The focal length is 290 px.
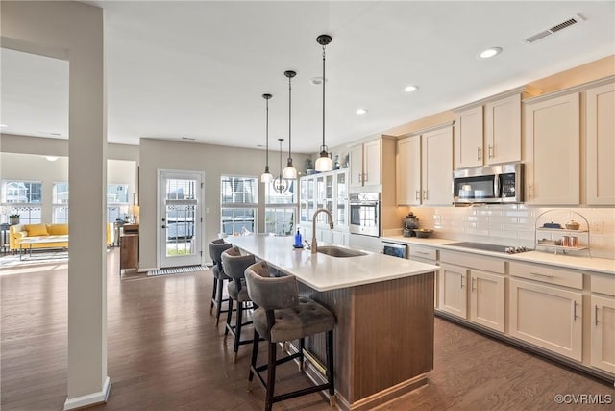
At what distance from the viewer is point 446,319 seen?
138 inches

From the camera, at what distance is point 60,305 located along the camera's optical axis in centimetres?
392

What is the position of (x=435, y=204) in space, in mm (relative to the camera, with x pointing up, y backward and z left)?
(13, -3902, -1723)

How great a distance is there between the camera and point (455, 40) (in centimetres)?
235

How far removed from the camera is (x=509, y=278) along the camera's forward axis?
283 centimetres

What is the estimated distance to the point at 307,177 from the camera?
6.74 metres

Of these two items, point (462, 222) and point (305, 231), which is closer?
point (462, 222)

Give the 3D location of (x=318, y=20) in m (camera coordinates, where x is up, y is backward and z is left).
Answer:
(1.33, -2.10, -0.08)

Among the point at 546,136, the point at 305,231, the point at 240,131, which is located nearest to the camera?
the point at 546,136

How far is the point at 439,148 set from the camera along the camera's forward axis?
385 centimetres

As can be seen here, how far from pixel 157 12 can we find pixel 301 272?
81.5 inches

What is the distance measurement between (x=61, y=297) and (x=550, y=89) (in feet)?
21.9

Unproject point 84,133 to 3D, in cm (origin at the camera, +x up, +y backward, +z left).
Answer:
(48, -195, 150)

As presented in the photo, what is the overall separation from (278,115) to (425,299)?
320cm

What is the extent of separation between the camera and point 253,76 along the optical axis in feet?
9.90

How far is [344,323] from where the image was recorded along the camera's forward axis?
1960mm

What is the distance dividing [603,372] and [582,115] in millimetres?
2112

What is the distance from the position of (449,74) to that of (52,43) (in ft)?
10.8

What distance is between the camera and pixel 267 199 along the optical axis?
7.10 meters

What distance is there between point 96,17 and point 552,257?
4153mm

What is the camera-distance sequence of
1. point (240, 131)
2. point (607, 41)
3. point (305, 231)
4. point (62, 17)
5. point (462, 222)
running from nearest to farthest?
1. point (62, 17)
2. point (607, 41)
3. point (462, 222)
4. point (240, 131)
5. point (305, 231)

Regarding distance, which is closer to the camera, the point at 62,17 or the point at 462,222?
the point at 62,17
